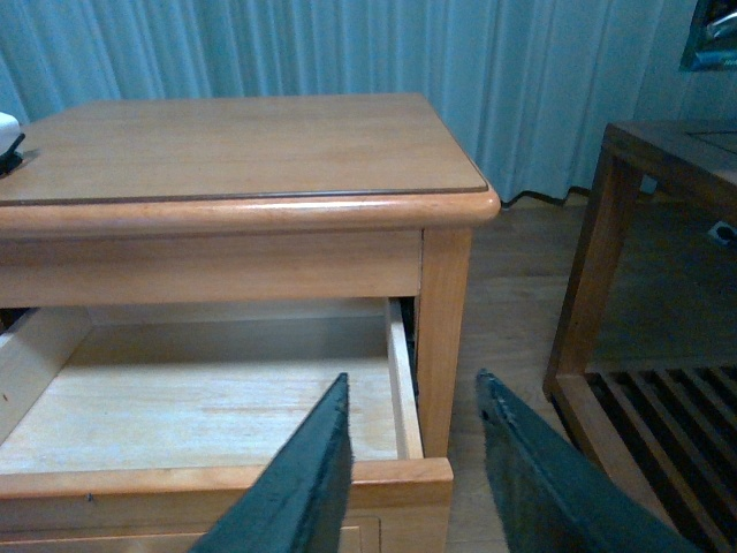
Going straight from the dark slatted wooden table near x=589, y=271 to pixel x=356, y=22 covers 37.8 inches.
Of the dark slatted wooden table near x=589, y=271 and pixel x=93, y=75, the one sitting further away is pixel x=93, y=75.
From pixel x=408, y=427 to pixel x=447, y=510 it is 2.6 inches.
